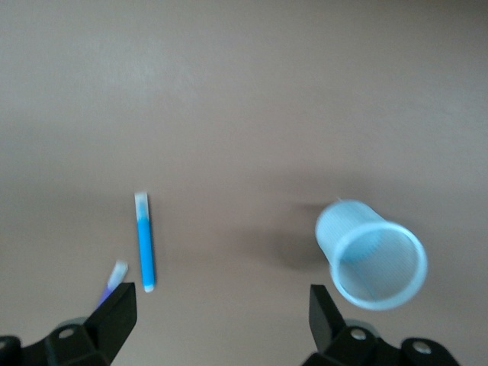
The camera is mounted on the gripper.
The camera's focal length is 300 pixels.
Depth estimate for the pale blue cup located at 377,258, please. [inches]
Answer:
Approximately 14.1 inches.
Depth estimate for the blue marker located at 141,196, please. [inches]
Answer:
Approximately 14.9 inches.
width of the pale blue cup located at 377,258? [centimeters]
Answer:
Approximately 8.5 centimeters.
